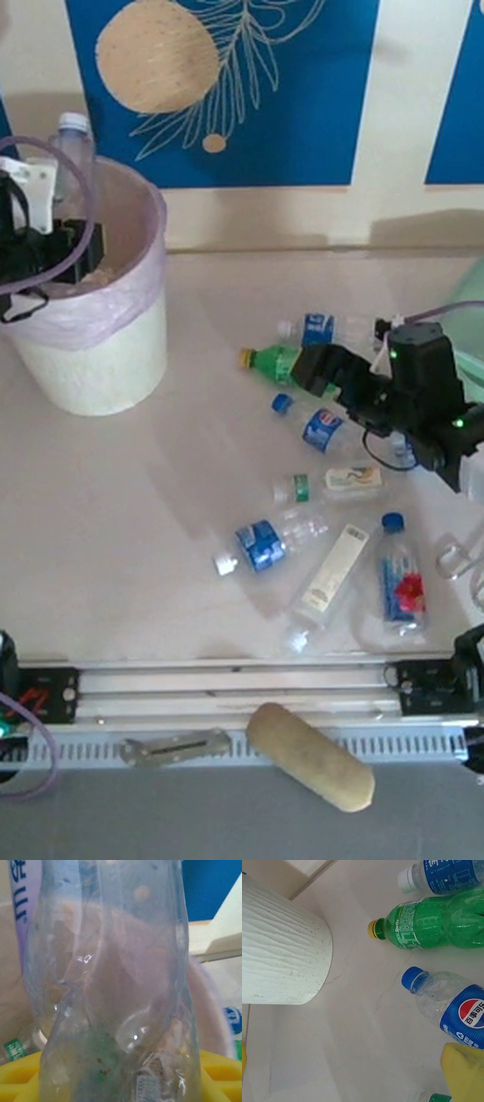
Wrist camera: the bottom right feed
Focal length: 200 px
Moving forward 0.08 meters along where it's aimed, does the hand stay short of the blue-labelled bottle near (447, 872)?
Yes

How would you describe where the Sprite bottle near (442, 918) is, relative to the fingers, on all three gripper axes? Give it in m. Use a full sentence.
I can touch the Sprite bottle near (442, 918) with my fingertips by moving 0.101 meters right, 0.039 meters up and 0.139 meters forward.

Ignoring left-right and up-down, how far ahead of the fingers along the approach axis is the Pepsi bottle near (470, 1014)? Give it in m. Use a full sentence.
The along-axis distance from the fingertips to the Pepsi bottle near (470, 1014) works out to 0.072 meters.

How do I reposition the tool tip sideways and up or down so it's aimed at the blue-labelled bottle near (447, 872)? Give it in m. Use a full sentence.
You point straight at the blue-labelled bottle near (447, 872) after moving 0.113 meters right and 0.081 meters up.

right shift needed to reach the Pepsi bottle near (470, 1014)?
Yes

